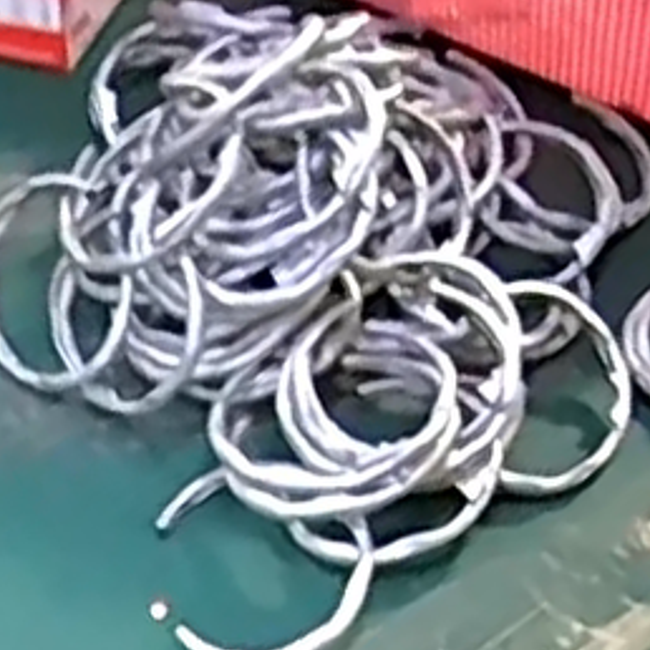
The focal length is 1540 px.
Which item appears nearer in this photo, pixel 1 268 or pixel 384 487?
pixel 384 487

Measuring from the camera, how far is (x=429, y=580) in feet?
1.357

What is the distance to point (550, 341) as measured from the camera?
47.0 cm

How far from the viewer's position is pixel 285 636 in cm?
39.6

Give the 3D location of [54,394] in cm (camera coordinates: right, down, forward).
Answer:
(-8.0, 2.0, 45.0)

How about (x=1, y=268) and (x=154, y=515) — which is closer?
(x=154, y=515)

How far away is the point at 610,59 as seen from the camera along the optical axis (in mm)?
550

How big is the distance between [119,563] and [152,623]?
0.073ft

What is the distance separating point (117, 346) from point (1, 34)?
0.560 feet

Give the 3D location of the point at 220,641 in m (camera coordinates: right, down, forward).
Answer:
(-0.027, 0.081, 0.395)

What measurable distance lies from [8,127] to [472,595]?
0.245m

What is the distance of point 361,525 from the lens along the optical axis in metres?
0.411

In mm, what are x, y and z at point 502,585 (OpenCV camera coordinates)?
(47, 70, 416)

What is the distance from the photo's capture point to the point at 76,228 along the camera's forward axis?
18.29 inches

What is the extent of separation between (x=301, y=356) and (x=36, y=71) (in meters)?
0.195

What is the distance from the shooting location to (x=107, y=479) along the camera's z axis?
43.5 centimetres

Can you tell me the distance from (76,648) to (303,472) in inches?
2.96

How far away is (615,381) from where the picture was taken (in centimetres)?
45.7

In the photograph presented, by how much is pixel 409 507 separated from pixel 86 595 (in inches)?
3.50

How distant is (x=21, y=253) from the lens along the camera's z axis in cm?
48.6
